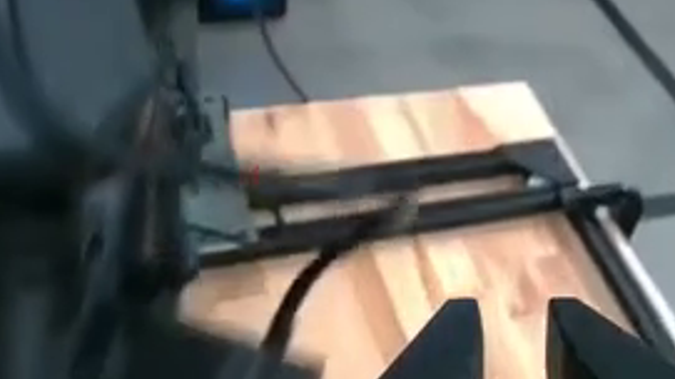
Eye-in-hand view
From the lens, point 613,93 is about 232 cm away.
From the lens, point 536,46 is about 246 cm away.
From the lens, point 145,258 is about 27 cm away.
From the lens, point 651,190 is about 202 cm away.
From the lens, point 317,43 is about 238 cm away.
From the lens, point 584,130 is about 218 cm away.
